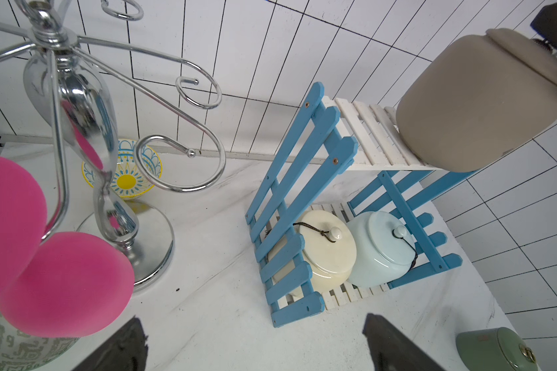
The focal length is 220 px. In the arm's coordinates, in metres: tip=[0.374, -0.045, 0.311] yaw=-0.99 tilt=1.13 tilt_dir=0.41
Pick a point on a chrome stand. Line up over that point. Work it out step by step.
Chrome stand: at (64, 84)
Where the gripper would land: (183, 358)
Gap right in the image ≈ -0.124 m
Gap up in the image ≈ 0.127 m
Image right, in the arm's axes = (cos(yaw), sin(yaw)) = (cos(-0.99), sin(-0.99)) = (0.549, -0.836)
Image up, in the arm's axes = (-sin(yaw), cos(yaw)) = (0.836, 0.549)
Move = gap right × image right + gap up × image up = -0.124 × (0.549, -0.836) + 0.127 × (0.836, 0.549) = (0.038, 0.173) m
Target = tip + move = (0.374, -0.045) + (0.038, 0.173) = (0.412, 0.128) m
Distance to move = √(0.038² + 0.173²) = 0.177 m
Already lined up (within 0.02 m)? 0.177 ≥ 0.02, so no
